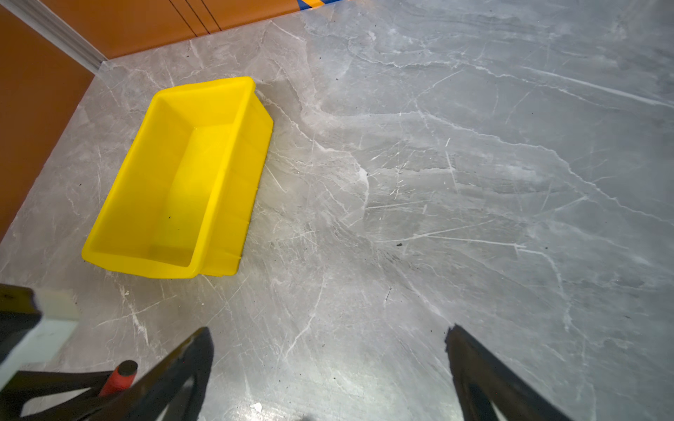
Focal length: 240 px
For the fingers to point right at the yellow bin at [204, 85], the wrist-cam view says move up.
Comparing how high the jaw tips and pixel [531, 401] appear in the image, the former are higher.
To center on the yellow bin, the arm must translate left.
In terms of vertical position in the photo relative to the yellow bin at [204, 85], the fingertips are further down.
